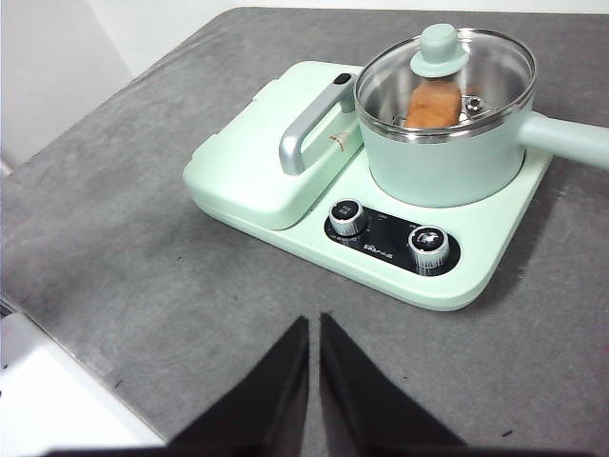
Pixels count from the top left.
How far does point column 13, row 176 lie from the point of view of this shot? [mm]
776mm

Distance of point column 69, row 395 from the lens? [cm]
44.3cm

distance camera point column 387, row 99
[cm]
42.7cm

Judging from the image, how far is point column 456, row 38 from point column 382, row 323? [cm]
26.0cm

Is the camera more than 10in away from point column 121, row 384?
yes

